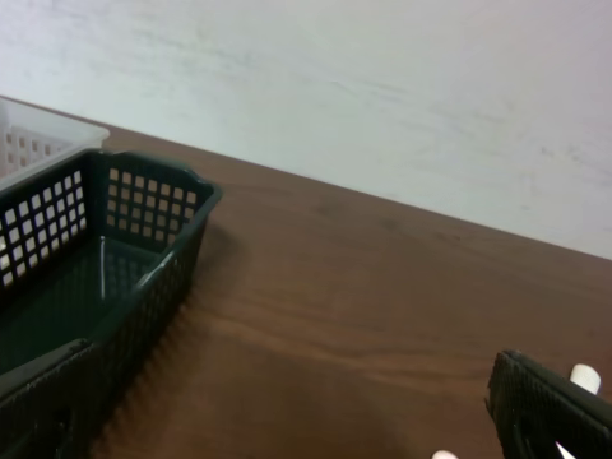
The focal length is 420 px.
- Identify whether the black basket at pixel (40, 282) is left or right of the gripper in the image.
- Going by the photo, left.
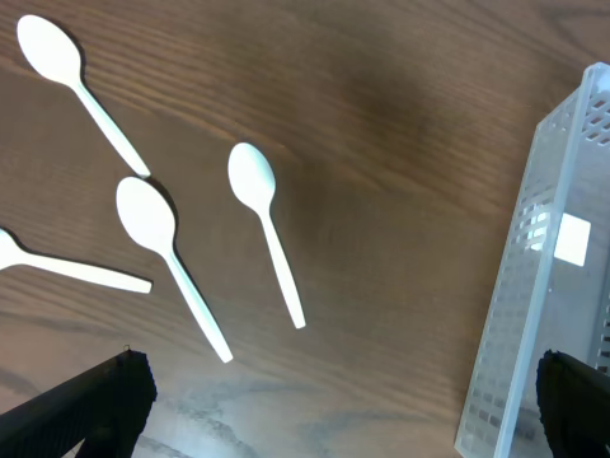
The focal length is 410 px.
- Identify whether the white perforated container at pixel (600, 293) is left or right of the gripper in the image.
- Going by the photo, right.
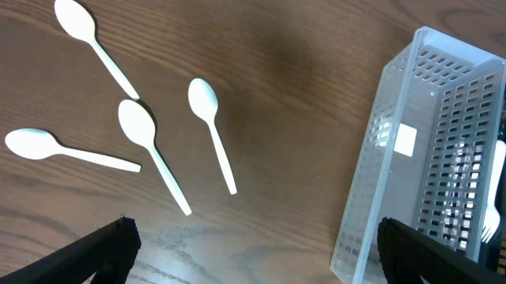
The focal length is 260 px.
- Identify whether the white perforated container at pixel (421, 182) is left or right of the gripper in the image.
- Going by the photo, right.
